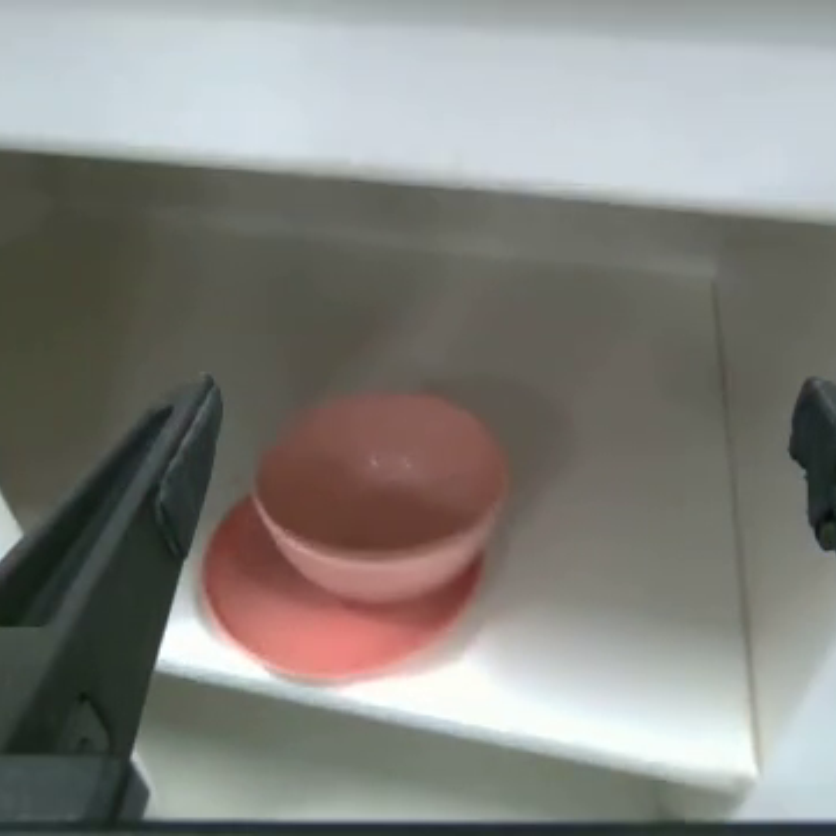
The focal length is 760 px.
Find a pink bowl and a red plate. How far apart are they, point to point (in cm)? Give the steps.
Pink bowl: pixel (379, 493), depth ≈ 46.6 cm
Red plate: pixel (328, 623), depth ≈ 40.3 cm
Offset in the image plane ≈ 6.6 cm
Depth offset = 46.6 − 40.3 = 6.3 cm
Straight-line distance = √(offset in the image plane² + depth offset²) = √(6.6² + 6.3²) = 9.1 cm
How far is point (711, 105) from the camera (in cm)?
17.3
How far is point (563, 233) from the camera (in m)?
0.673
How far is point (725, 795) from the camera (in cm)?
41.0
